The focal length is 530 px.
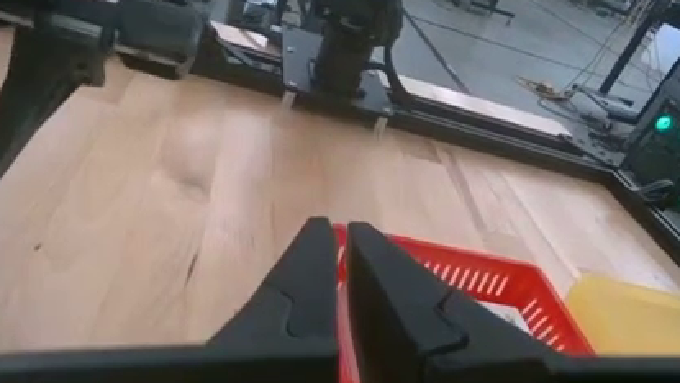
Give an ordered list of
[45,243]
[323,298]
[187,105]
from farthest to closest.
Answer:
[187,105] > [45,243] > [323,298]

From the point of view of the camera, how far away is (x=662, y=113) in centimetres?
339.8

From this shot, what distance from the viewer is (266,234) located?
380 mm

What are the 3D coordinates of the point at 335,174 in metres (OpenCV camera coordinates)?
(-0.005, -0.016, 0.487)

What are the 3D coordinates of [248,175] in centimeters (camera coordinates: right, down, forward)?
(-7.6, -1.3, 43.4)

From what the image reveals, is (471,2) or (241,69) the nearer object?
(241,69)

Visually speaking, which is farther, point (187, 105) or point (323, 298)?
point (187, 105)

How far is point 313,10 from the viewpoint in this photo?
55.3 cm

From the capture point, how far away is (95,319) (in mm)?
271

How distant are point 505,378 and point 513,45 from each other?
475.5cm

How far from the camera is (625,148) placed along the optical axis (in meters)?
3.60

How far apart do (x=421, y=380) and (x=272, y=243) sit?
312 millimetres

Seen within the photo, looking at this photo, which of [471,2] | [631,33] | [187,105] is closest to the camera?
[187,105]

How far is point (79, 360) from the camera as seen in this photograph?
3.5cm

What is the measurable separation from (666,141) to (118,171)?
11.842 ft

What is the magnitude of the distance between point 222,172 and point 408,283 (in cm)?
35.9

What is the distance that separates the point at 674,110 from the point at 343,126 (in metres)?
3.43

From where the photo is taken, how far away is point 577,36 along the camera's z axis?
446.2 cm

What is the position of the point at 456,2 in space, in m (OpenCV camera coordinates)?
(1.011, -1.657, 4.657)

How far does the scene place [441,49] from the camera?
12.632 ft

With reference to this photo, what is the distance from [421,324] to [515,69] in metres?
4.32

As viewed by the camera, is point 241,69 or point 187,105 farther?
point 241,69

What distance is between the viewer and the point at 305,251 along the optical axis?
0.09 metres
